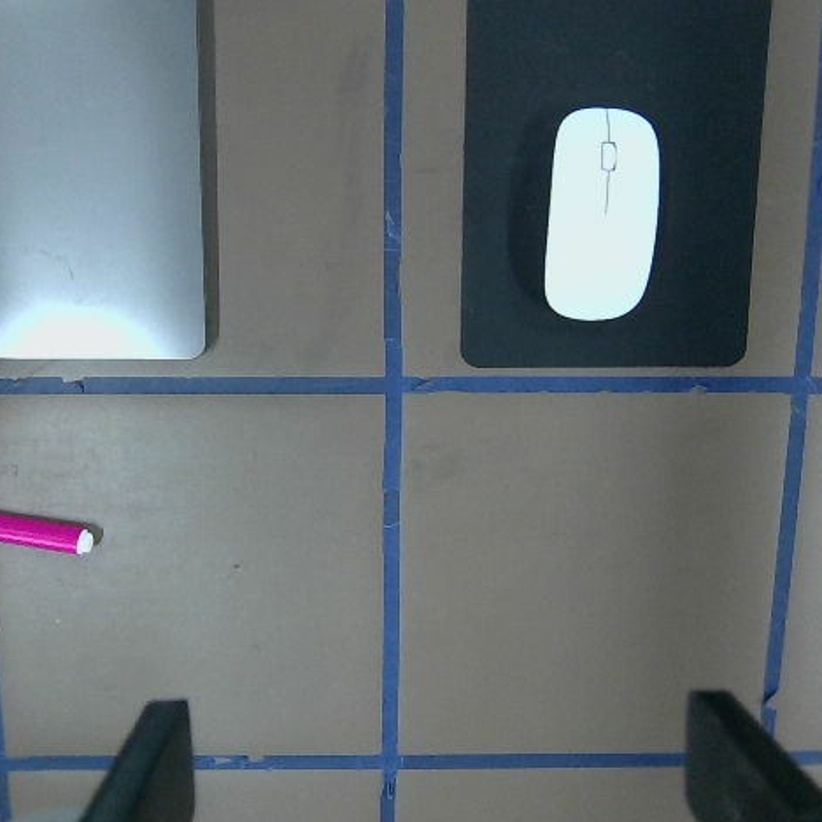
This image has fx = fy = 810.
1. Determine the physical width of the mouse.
5.8 cm
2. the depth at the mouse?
43.4 cm
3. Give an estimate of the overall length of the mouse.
11.2 cm
